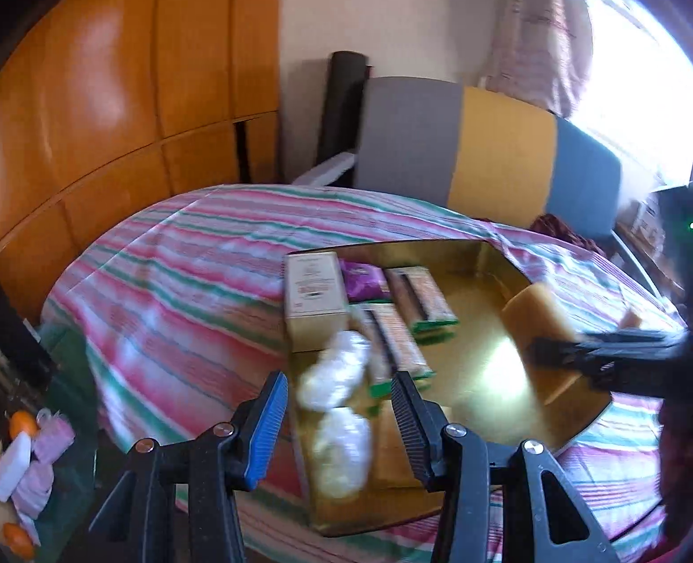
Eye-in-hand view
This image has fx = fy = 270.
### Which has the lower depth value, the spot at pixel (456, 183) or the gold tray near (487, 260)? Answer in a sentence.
The gold tray near (487, 260) sits closer.

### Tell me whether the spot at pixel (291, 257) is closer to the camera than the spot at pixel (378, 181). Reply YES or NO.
YES

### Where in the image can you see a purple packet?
(364, 283)

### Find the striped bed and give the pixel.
(175, 269)

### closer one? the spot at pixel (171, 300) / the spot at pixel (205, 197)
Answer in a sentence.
That's the spot at pixel (171, 300).

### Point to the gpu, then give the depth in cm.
I can't find the gpu in this picture.

